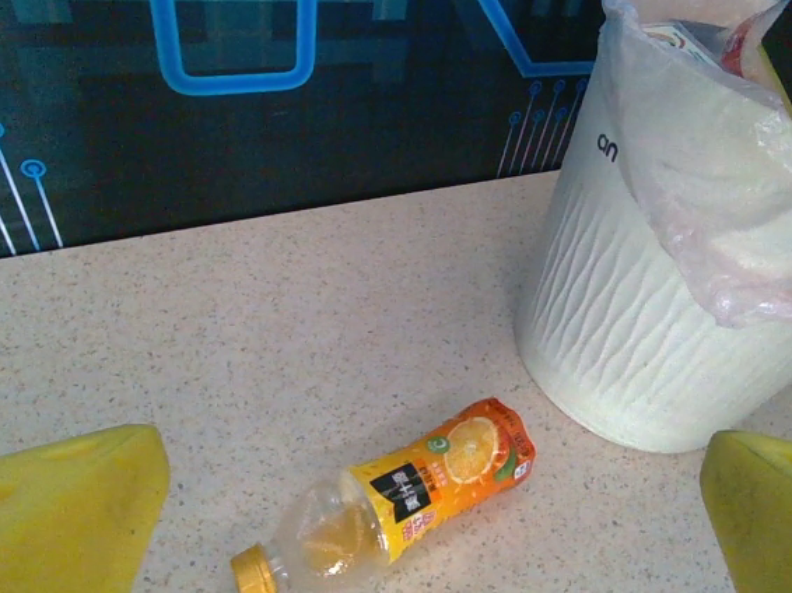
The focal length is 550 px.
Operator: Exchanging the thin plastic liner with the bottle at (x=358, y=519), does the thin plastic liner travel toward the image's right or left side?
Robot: left
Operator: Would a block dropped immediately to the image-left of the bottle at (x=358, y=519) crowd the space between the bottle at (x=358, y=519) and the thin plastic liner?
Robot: no
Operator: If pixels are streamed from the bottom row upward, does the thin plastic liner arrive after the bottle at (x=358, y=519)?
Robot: yes
